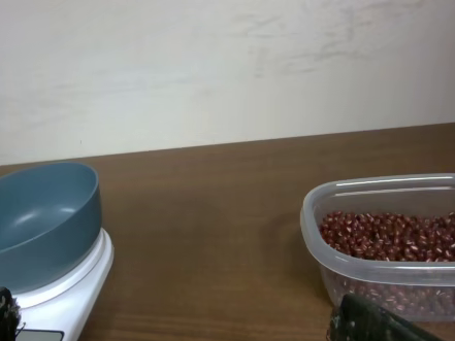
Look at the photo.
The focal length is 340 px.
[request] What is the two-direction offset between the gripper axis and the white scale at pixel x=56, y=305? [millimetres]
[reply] 115mm left, 160mm down
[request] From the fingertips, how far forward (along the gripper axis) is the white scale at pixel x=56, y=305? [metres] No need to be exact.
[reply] Approx. 0.16m
